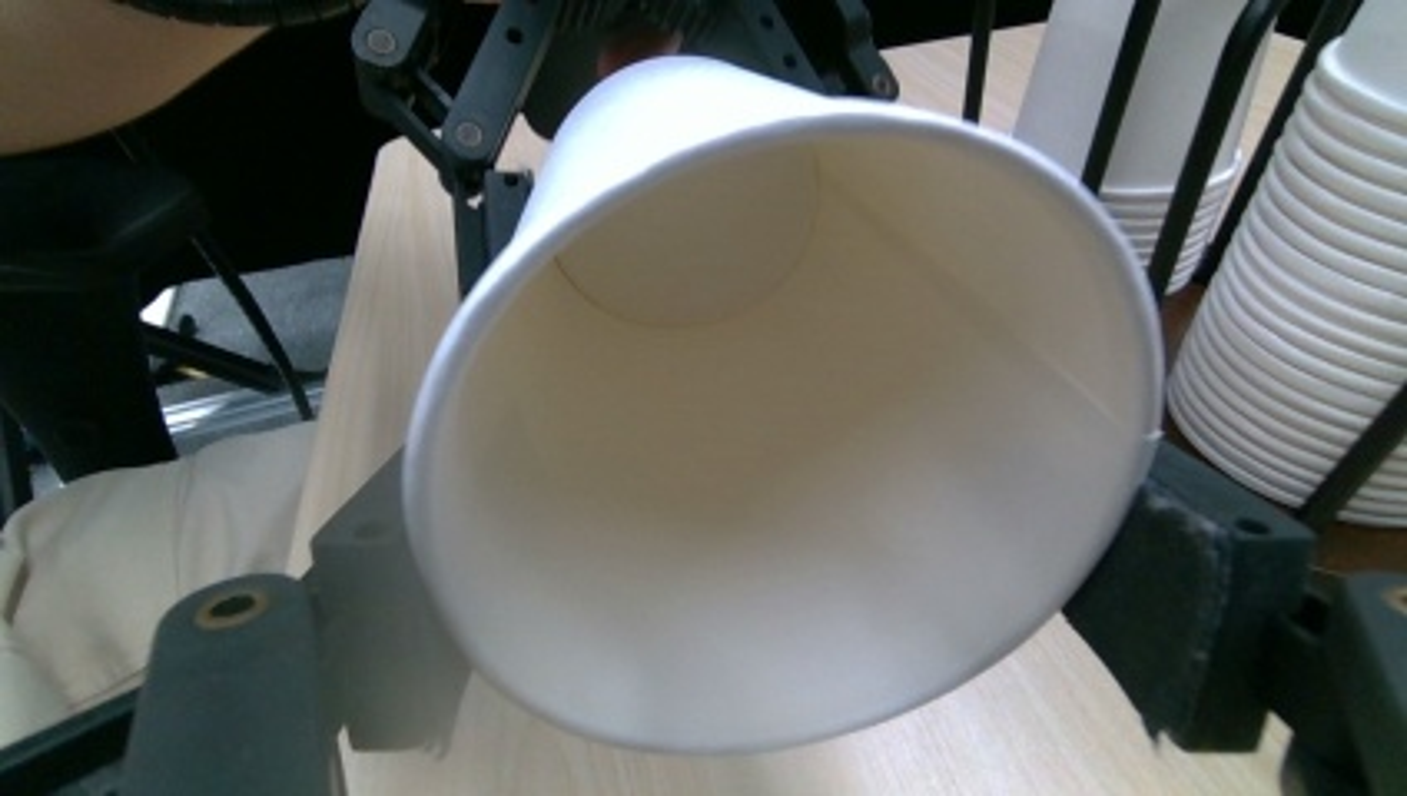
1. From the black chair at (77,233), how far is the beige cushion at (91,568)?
144 mm
